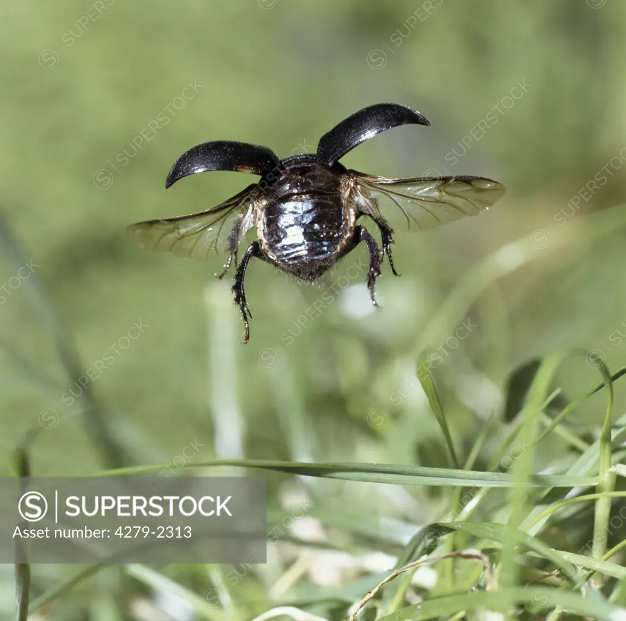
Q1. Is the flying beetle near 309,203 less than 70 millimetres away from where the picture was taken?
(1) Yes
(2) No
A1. 2

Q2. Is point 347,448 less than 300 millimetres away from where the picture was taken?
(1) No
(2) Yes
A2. 2

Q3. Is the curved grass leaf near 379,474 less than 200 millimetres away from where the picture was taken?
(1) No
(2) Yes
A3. 2

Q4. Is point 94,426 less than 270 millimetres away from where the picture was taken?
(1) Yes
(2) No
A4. 1

